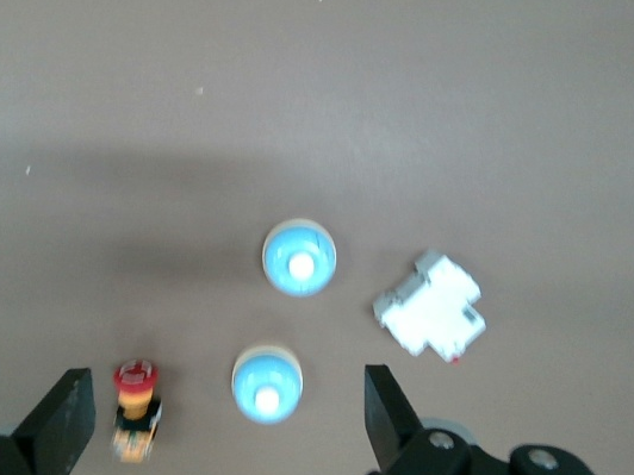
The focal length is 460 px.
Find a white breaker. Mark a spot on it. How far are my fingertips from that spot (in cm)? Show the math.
Where the fingertips would meet: pixel (228, 374), depth ≈ 16.4 cm
White breaker: pixel (429, 311), depth ≈ 37.6 cm
Forward = object depth − fingertip depth = 37.6 − 16.4 = 21.2 cm
Right of the fingertips ≈ 15.0 cm
Down from the fingertips ≈ 2.6 cm
Straight-line distance = √(forward² + right² + down²) = √(21.2² + 15.0² + 2.6²) = 26.1 cm
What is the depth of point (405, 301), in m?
0.379
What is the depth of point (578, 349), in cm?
41.3
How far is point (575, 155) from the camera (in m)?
0.395
